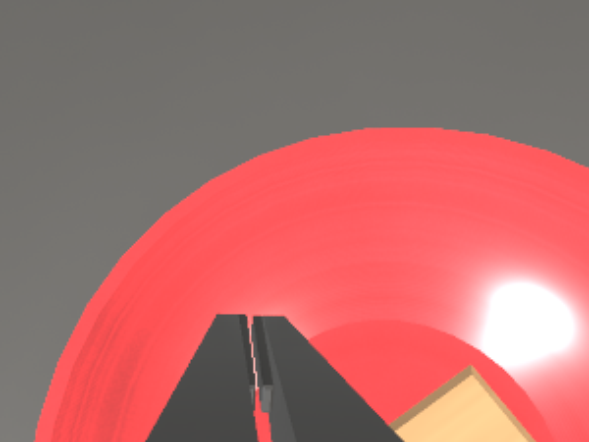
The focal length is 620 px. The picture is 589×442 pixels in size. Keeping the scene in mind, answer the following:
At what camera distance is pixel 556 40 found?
178 millimetres

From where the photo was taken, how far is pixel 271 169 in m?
0.123

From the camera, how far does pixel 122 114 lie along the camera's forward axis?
175 millimetres

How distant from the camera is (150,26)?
7.36 inches

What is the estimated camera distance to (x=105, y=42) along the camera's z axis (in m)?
0.186

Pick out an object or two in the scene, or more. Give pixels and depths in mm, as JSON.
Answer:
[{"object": "bowl", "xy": [558, 336], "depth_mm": 135}]

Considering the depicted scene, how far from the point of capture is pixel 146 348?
4.91 inches
